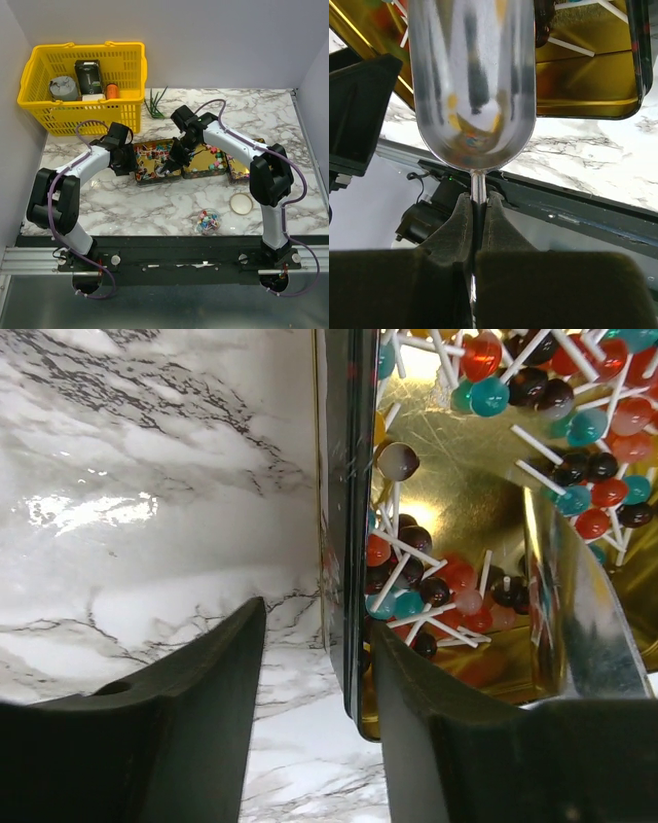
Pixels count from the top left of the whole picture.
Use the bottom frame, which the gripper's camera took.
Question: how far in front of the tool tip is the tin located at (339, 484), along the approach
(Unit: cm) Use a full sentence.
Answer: Ignoring sideways offset, the tin located at (339, 484) is ahead of the fingertips along the approach axis by 1.9 cm.

